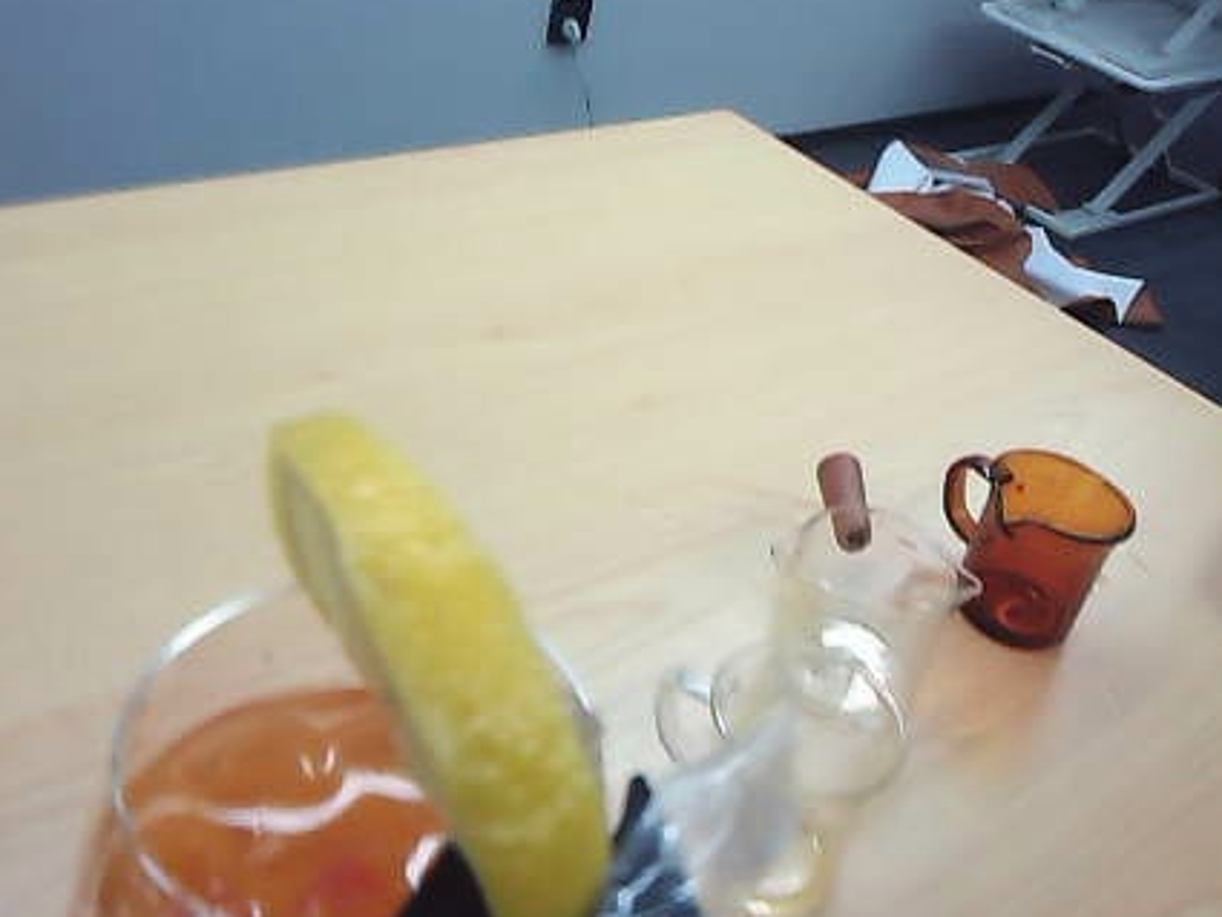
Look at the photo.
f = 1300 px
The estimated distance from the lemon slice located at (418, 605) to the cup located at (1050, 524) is 17.6 inches.
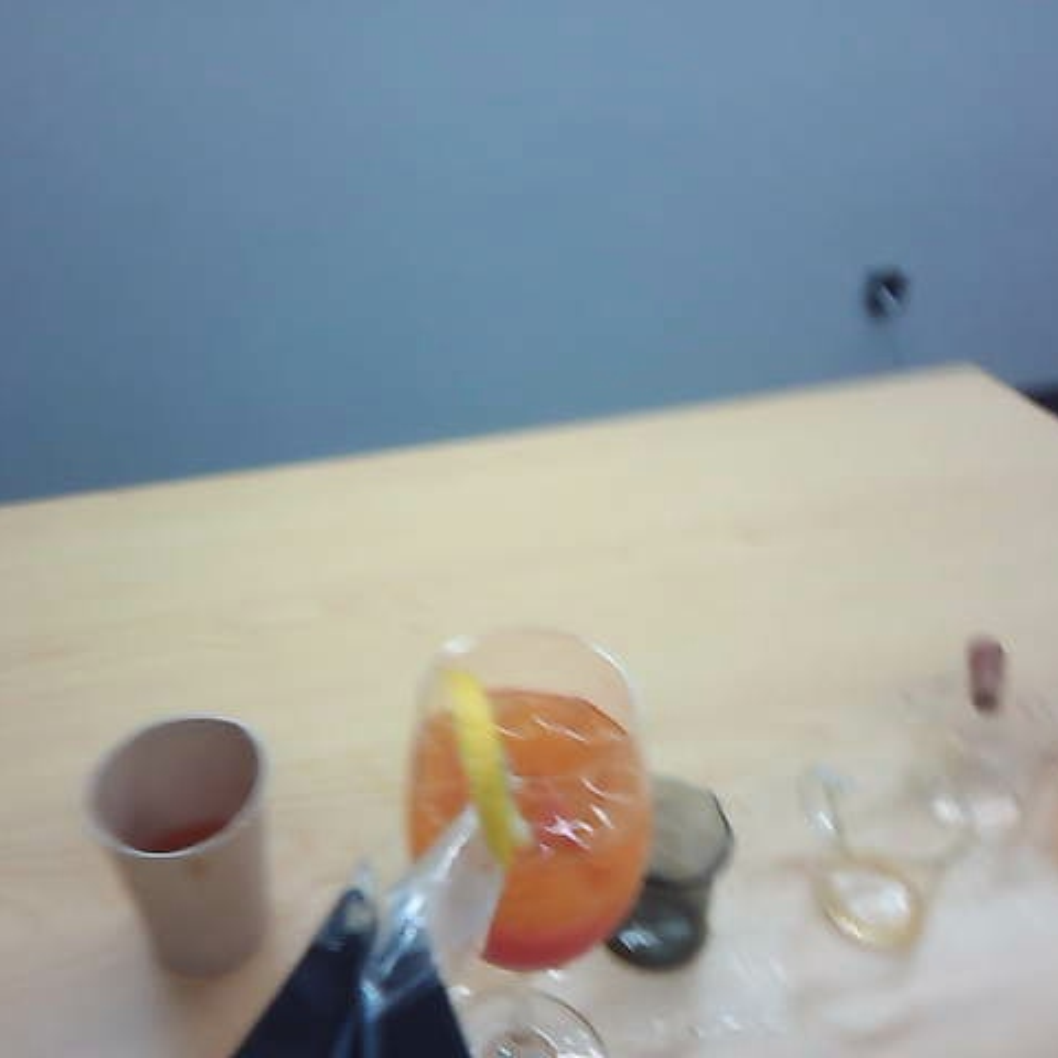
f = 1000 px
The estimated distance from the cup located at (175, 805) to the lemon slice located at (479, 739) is 9.9 inches.
